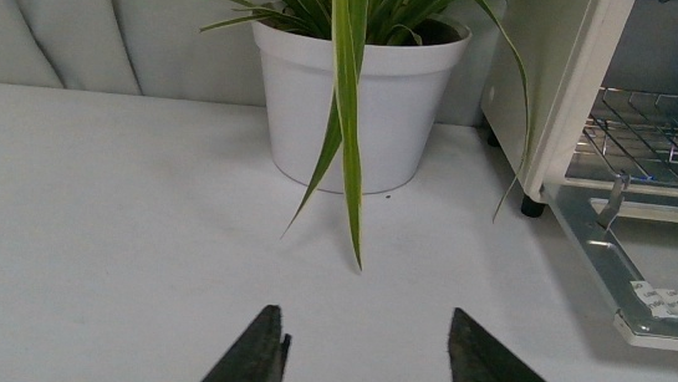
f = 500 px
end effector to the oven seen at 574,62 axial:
263 millimeters
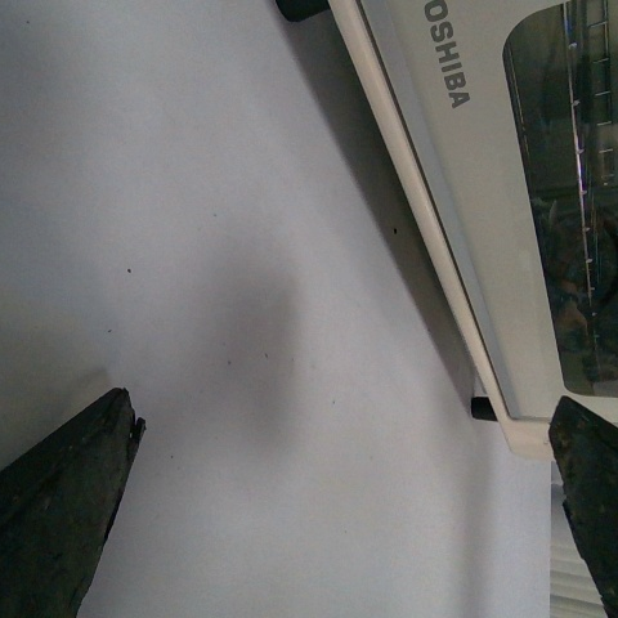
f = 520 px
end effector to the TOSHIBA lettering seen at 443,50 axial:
99 millimeters
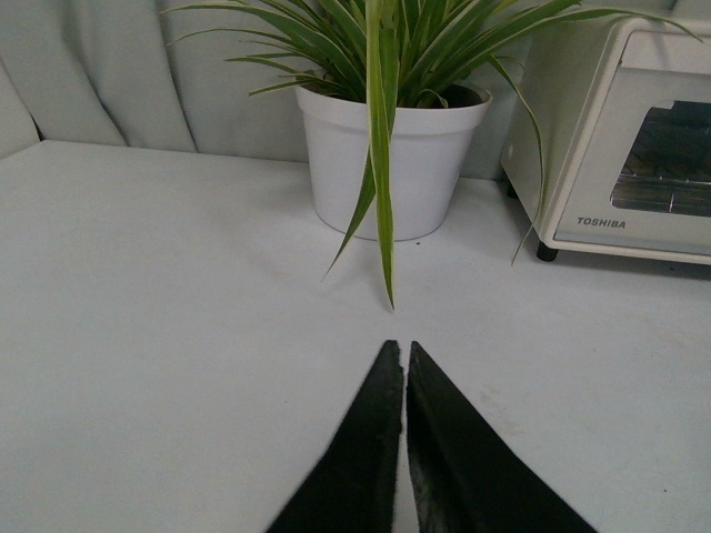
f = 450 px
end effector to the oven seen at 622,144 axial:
256 millimeters
